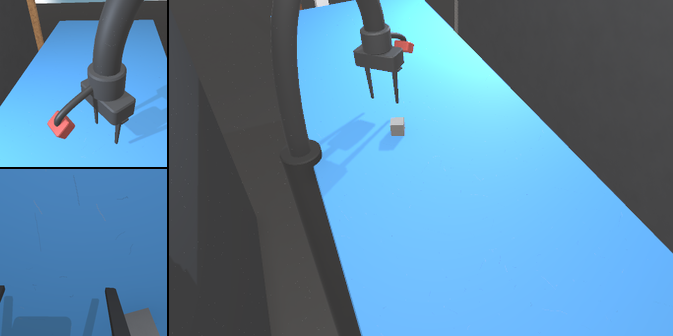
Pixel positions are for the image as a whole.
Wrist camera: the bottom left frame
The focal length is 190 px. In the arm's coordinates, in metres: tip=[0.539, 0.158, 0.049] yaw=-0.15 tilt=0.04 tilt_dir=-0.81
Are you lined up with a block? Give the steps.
Block: pixel (144, 332)
Where the gripper would land: (56, 263)
Offset right in the picture ≈ 0.073 m
Offset up in the picture ≈ -0.057 m
Picture right, in the arm's axes = (cos(yaw), sin(yaw)) = (cos(-0.15), sin(-0.15)) = (0.989, -0.149)
Picture up, in the arm's axes = (-sin(yaw), cos(yaw)) = (0.149, 0.989)
Move = offset right × picture right + offset up × picture up = 0.073 × (0.989, -0.149) + (-0.057) × (0.149, 0.989) = (0.064, -0.067) m
Goal = tip + move = (0.539, 0.158) + (0.064, -0.067) = (0.603, 0.091) m
Length of the move = √(0.064² + (-0.067)²) = 0.093 m
Lined up (within 0.02 m)? 0.093 ≥ 0.02, so no
